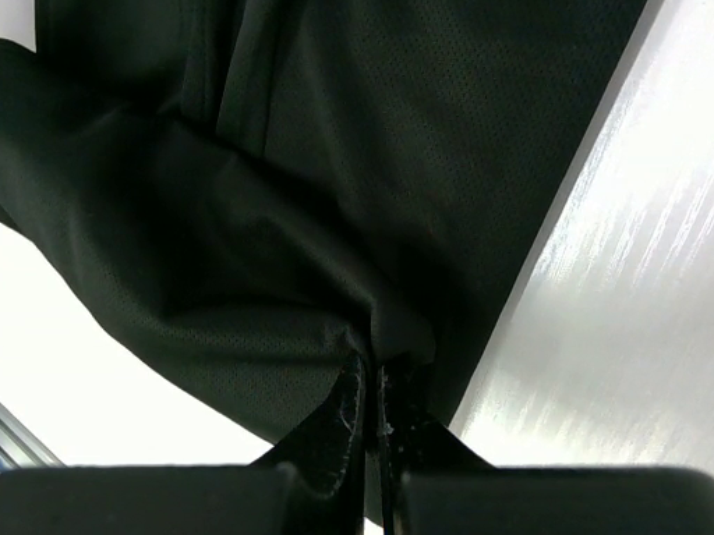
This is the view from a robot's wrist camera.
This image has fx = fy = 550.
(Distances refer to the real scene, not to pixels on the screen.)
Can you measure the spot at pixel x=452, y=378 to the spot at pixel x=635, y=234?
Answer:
distance from the spot at pixel x=452, y=378 to the spot at pixel x=635, y=234 is roughly 66 millimetres
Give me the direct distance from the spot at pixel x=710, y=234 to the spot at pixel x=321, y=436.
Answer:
The actual distance between the spot at pixel x=710, y=234 and the spot at pixel x=321, y=436 is close to 93 millimetres.
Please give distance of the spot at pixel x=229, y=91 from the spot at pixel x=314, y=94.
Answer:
The 3D distance between the spot at pixel x=229, y=91 and the spot at pixel x=314, y=94 comes to 34 millimetres.
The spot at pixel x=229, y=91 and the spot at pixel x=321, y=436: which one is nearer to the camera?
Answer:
Of the spot at pixel x=229, y=91 and the spot at pixel x=321, y=436, the shallower in depth is the spot at pixel x=321, y=436.
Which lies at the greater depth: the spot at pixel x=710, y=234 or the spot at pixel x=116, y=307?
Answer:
Between the spot at pixel x=710, y=234 and the spot at pixel x=116, y=307, the object deeper in the scene is the spot at pixel x=116, y=307.
